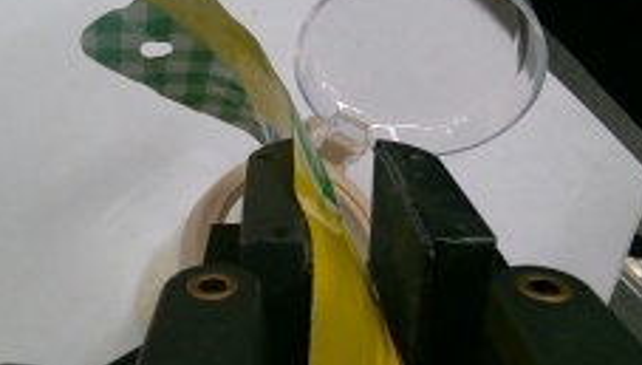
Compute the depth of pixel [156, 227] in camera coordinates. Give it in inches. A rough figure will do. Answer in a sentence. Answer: The distance between the lens and pixel [156, 227] is 12 in.
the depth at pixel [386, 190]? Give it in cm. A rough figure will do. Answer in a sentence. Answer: The distance between the lens and pixel [386, 190] is 10 cm.
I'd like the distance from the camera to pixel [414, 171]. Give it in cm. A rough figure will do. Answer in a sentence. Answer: The z-distance from the camera to pixel [414, 171] is 10 cm.
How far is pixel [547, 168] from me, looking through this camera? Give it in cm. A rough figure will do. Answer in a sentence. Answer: The camera is separated from pixel [547, 168] by 43 cm.
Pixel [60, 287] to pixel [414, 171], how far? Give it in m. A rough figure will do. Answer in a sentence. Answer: Measured in 3D, the distance from pixel [60, 287] to pixel [414, 171] is 0.22 m.
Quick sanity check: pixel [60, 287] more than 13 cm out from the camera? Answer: Yes.
